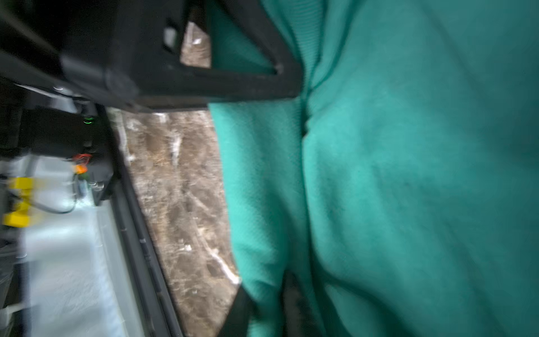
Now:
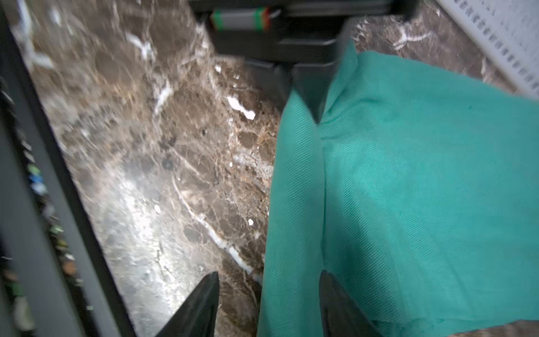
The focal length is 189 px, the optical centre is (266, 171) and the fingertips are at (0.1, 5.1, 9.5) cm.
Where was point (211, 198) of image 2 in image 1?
[219, 231]
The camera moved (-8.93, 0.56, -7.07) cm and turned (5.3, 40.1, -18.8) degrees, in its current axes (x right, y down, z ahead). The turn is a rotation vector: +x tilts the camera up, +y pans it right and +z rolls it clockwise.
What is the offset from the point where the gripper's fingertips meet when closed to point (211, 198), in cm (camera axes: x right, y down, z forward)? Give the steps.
Match in image 1: (219, 231)
Lens distortion: small
With the camera's turn undone = (219, 231) rotated by (-5.3, -40.1, 18.8) degrees = (-47, 237)
Disparity in x = -47 - 211 = -258 px
Pixels from centre = -47 - 266 = -313 px
Depth = (focal length * move right - pixels from centre * move ahead) / disparity = (189 * (-8.93) - (-313) * (-7.07)) / (-258) = (-1687.77 - 2212.91) / (-258) = -3900.68 / (-258) = 15.1 cm
Right of the camera: about -4.4 cm
Down from the camera: about 2.0 cm
Offset = (right, down, depth) - fingertips = (-4.4, 2.0, 15.1) - (0.1, 5.1, 9.5) = (-4.5, -3.1, 5.6) cm
Would closing now pinch that exact spot? no
